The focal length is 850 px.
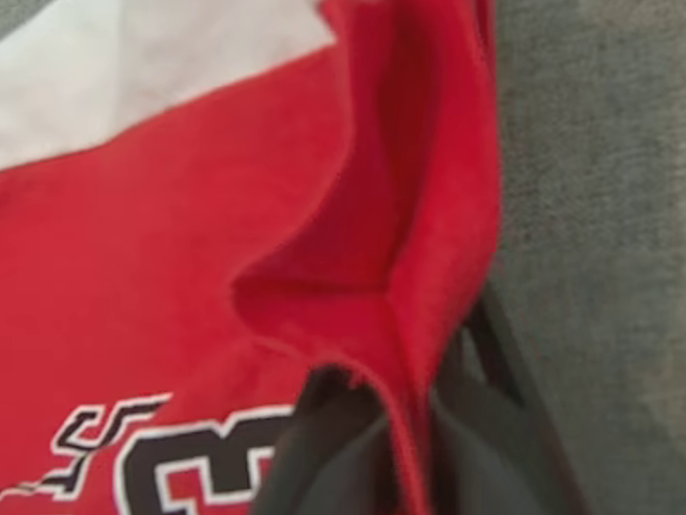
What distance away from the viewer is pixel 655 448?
0.107m

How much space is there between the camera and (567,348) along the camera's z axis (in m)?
0.114

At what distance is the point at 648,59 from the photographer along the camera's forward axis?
0.114m

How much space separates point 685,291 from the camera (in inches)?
4.23

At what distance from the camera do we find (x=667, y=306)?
108mm

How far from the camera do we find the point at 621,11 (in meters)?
0.117
